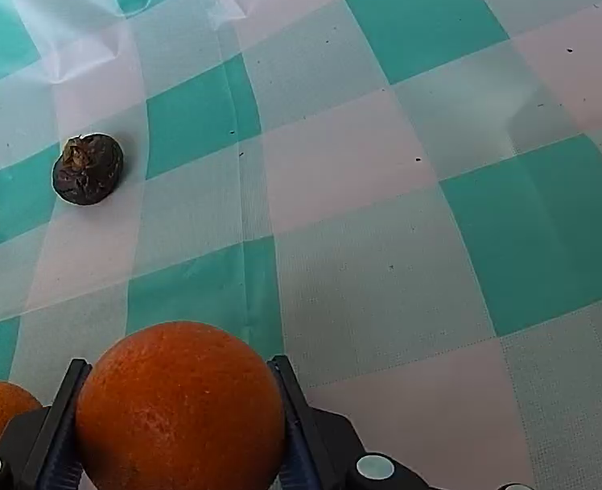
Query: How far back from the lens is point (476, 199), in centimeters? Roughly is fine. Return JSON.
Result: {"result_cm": 14}
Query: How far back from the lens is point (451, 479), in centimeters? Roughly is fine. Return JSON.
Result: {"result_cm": 10}
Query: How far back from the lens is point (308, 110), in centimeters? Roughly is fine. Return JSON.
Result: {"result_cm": 20}
